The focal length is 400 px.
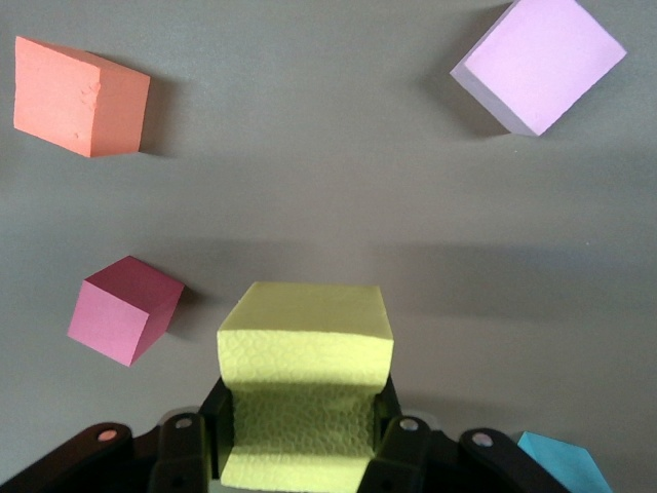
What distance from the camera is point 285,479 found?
0.444 feet

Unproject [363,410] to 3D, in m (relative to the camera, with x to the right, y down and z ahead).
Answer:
(0.011, 0.054, 0.134)

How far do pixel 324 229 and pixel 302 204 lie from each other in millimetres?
28

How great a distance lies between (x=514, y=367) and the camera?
350 mm

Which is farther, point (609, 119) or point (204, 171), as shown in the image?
point (204, 171)

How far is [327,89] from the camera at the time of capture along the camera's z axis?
29.8 cm

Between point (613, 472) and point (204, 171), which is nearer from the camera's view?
point (204, 171)

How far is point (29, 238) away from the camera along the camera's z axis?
1.246ft

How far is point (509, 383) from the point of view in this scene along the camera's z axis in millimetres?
356

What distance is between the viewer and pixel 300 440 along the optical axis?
0.13m

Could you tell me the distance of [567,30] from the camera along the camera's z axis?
0.709 ft

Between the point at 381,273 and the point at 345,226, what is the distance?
0.168 ft

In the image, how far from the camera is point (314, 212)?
330mm

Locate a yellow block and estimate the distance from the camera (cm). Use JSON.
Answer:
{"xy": [306, 358], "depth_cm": 12.8}

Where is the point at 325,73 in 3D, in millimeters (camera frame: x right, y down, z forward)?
(-4, -132, 294)

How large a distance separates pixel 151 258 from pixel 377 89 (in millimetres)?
248

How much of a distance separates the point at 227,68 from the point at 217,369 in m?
0.28

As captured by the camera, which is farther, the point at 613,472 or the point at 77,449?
the point at 613,472
